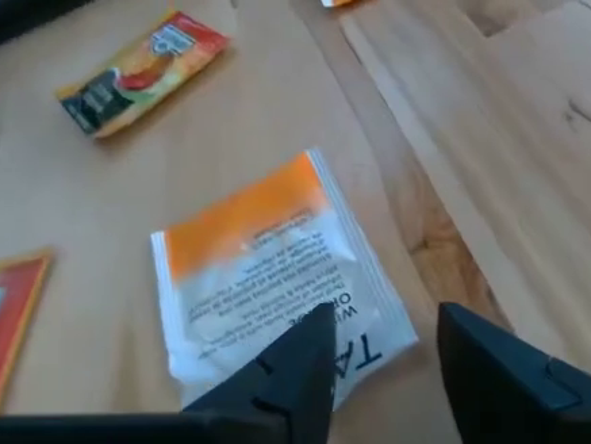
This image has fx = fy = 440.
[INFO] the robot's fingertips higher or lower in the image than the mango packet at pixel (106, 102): lower
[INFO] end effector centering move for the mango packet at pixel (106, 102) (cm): left 11.2 / up 4.7
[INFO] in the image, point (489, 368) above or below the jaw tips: below
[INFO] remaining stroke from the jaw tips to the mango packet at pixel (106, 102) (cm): 9.2
